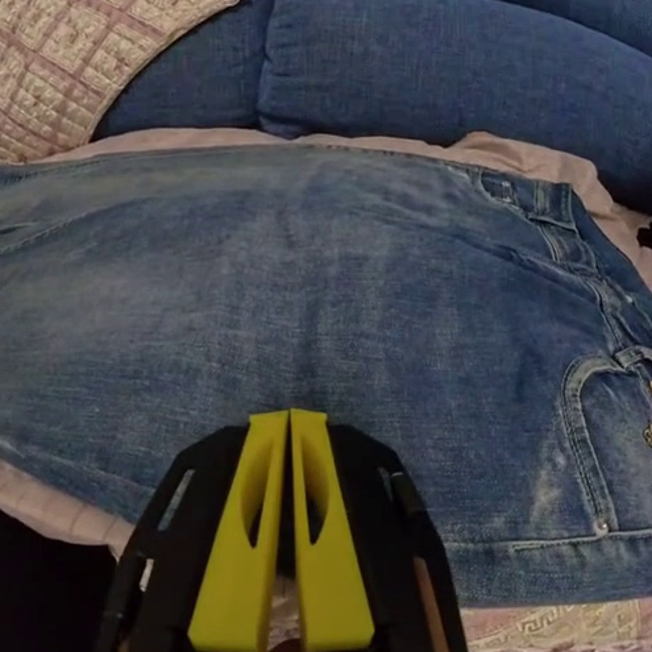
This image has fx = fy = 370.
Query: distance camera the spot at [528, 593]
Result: ~5.8 inches
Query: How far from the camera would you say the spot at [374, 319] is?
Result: ~10.9 inches
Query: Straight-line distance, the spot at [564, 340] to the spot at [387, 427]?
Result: ~7.3 inches
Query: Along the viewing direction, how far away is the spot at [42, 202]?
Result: ~21.8 inches
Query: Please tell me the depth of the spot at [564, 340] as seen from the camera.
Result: ~11.1 inches
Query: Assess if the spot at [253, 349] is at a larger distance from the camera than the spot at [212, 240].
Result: no
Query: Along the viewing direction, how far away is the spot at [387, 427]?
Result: ~8.5 inches
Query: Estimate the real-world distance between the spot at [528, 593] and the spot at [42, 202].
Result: ~32.9 inches
